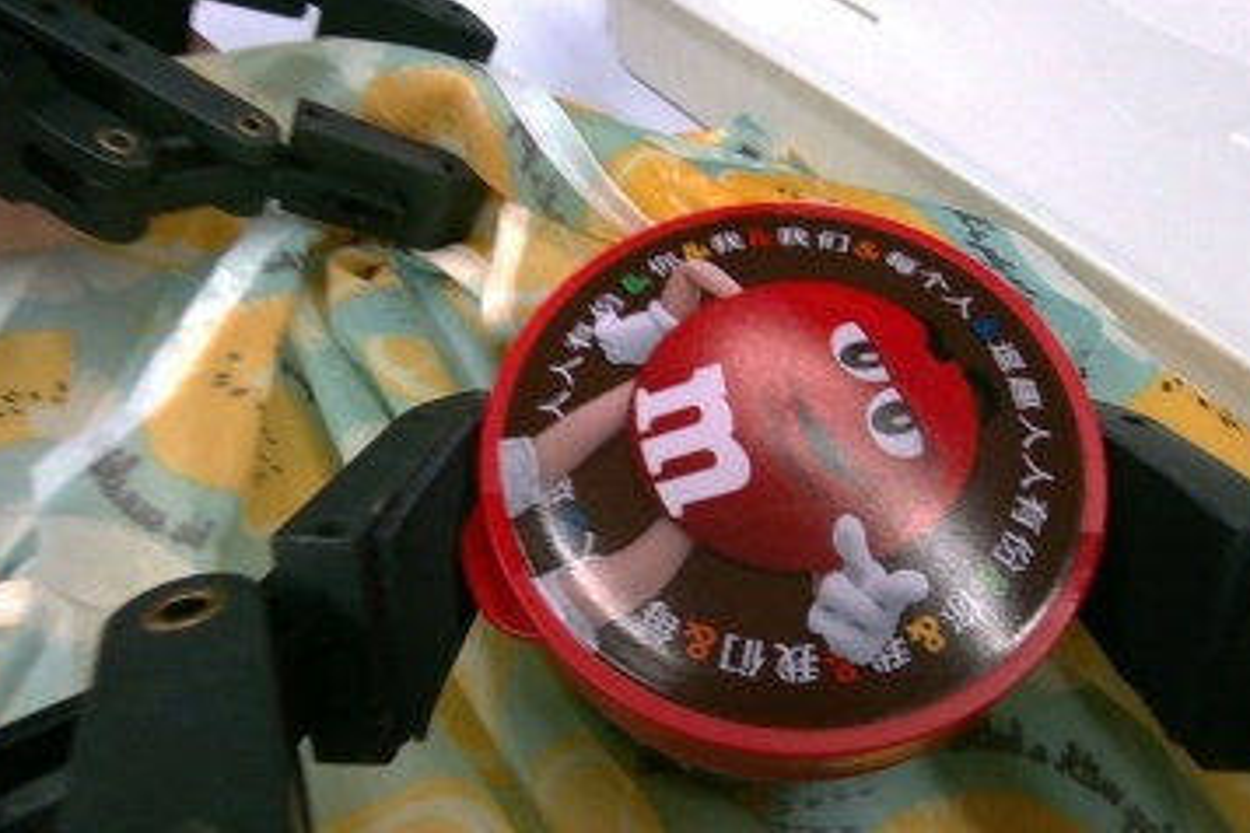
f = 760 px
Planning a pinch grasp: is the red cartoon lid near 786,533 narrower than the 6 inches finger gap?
yep
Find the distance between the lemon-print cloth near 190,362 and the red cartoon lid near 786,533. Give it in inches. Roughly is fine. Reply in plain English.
The distance is about 4 inches.
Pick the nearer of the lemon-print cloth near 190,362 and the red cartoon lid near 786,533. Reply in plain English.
The red cartoon lid, it seems.
